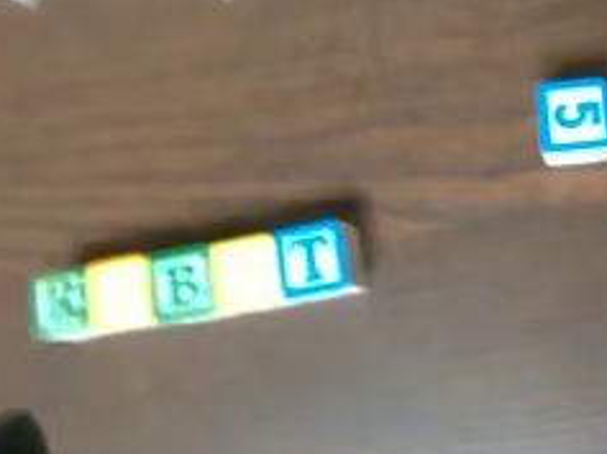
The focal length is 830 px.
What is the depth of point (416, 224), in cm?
38.4
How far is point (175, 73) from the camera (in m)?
0.422
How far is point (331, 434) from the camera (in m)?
0.374
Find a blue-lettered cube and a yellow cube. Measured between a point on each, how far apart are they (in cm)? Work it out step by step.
Blue-lettered cube: pixel (572, 101), depth ≈ 34.9 cm
Yellow cube: pixel (247, 283), depth ≈ 36.3 cm
Gap in the image plane ≈ 16.0 cm
Depth gap = 36.3 - 34.9 = 1.4 cm
Distance = sqrt(gap in the image plane^2 + depth gap^2) = sqrt(16.0^2 + 1.4^2) = 16.1 cm
